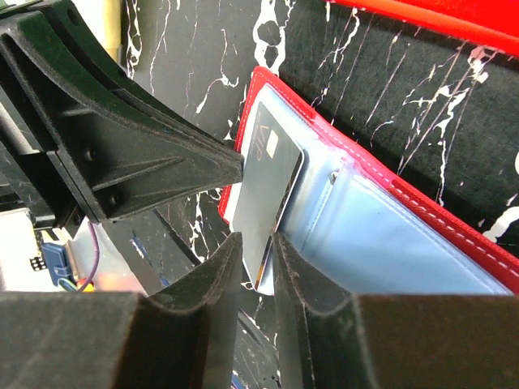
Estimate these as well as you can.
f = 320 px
### Imagine someone sliding the dark grey card at (274,158) over to the card holder at (355,220). Right or left, in the image? Format: JSON
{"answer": "right"}

### Image-space vertical direction needed to move the dark grey card at (274,158) onto the card holder at (355,220): up or down? Format: JSON
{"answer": "down"}

